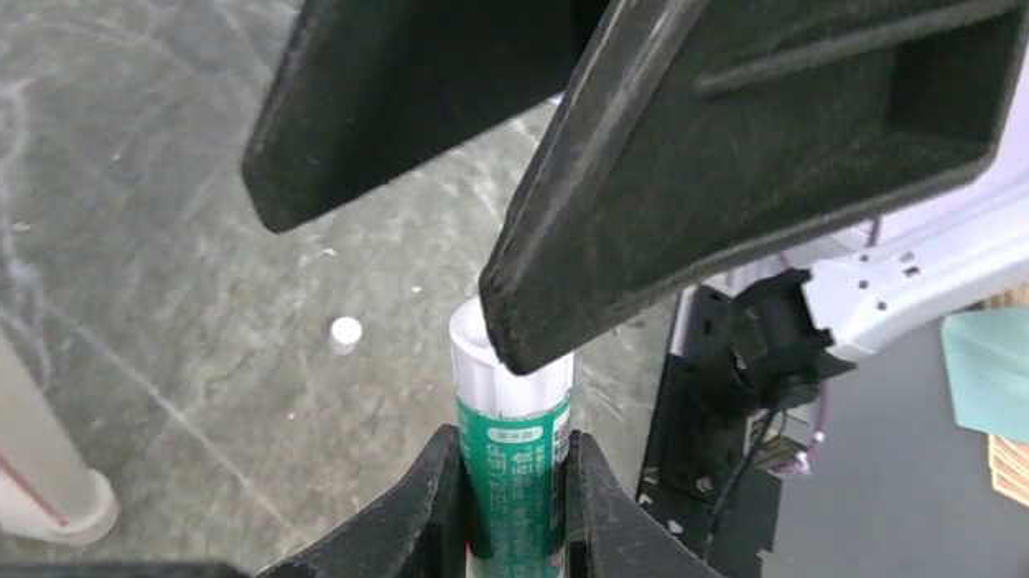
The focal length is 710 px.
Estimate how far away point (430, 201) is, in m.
0.577
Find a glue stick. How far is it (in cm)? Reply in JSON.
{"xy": [514, 409], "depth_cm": 10.6}
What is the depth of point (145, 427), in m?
0.425
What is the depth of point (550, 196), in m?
0.072
